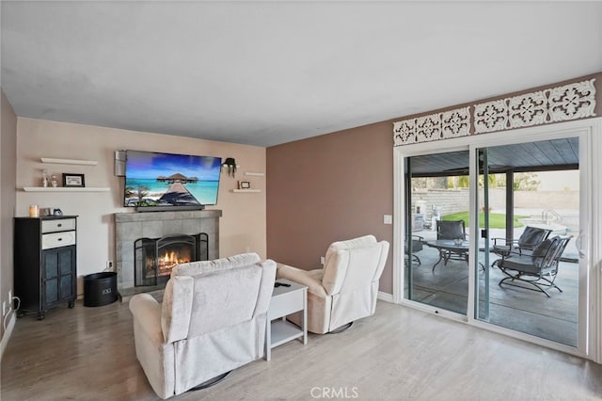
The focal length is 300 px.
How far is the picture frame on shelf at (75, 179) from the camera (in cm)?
414.8
